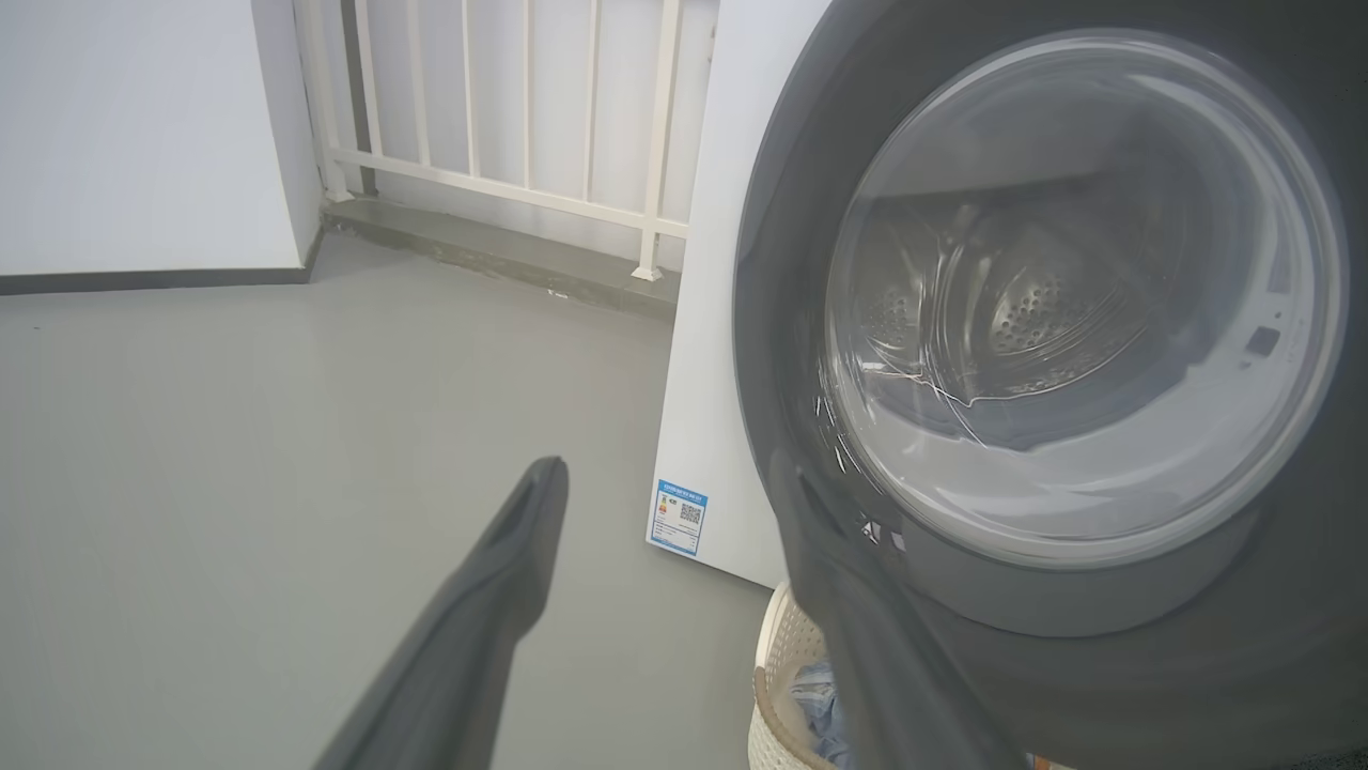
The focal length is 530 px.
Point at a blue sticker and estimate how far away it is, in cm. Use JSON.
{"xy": [680, 518], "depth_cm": 66.2}
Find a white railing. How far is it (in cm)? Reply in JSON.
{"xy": [528, 110], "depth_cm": 120.9}
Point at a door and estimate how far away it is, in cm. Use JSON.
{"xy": [1070, 301], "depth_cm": 44.7}
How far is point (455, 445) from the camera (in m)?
0.84
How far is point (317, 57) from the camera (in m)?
1.25
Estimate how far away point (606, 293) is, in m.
1.28
